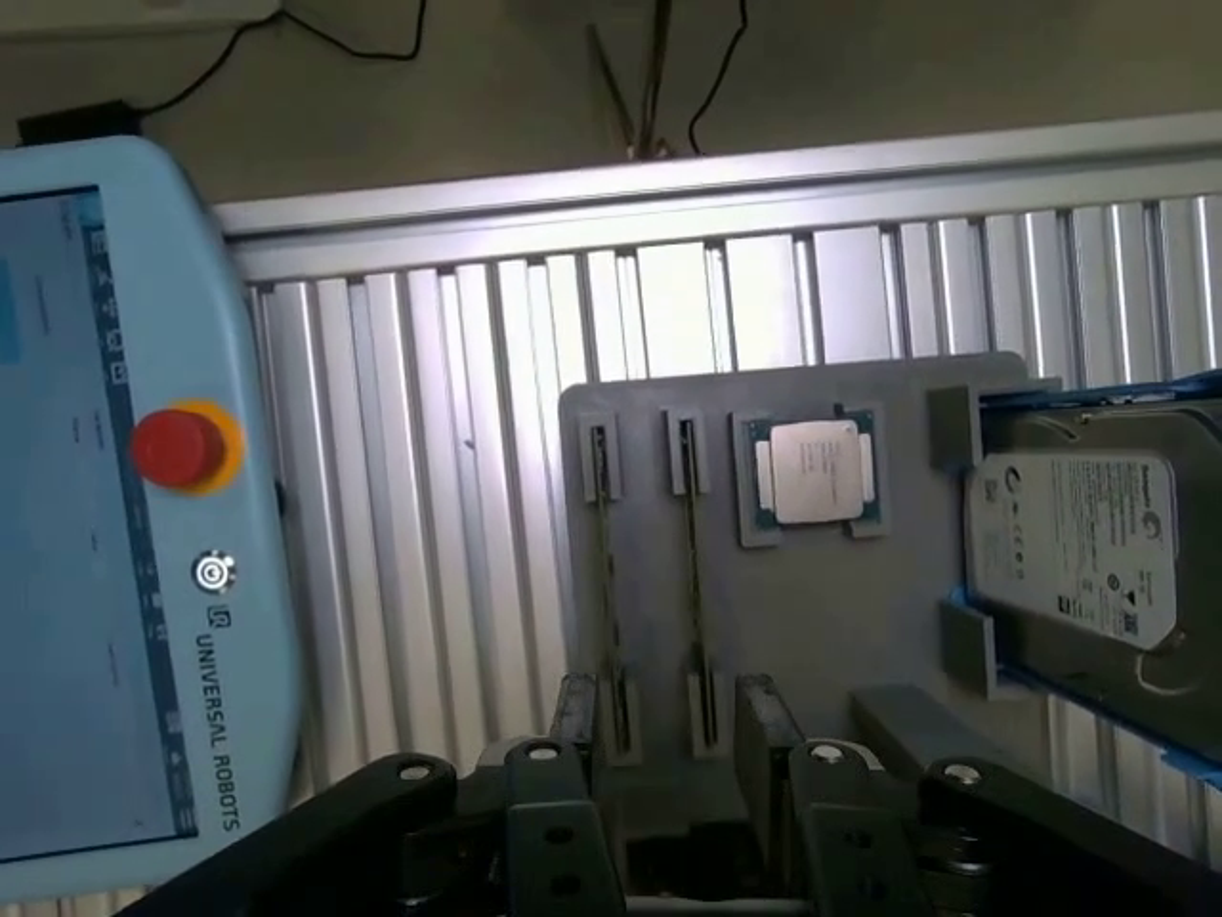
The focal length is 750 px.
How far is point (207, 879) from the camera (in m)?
0.075
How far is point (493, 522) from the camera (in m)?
0.337
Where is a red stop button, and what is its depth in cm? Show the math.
Position in the image: (176, 444)
Opposite edges: (177, 409), (177, 488)
Apparent size = 488 − 409 = 79 px
Actual size ≈ 2.9 cm
Depth = focal length × actual size / apparent size = 750 × 2.9 / 79 = 27.5 cm
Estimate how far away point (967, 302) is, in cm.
33.8
